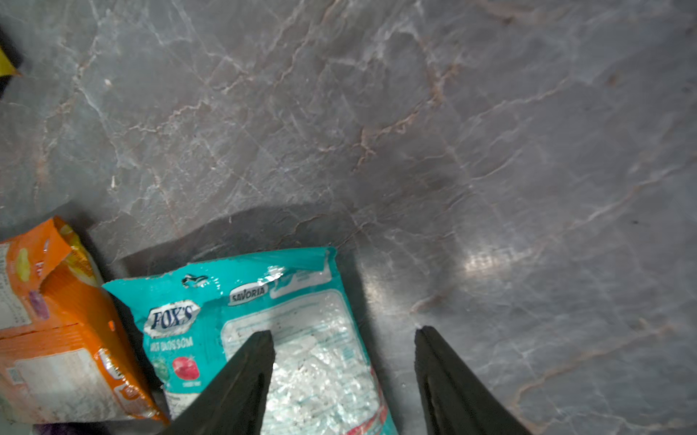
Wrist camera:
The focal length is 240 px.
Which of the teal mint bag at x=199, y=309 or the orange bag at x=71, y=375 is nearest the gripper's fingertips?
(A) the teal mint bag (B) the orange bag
(A)
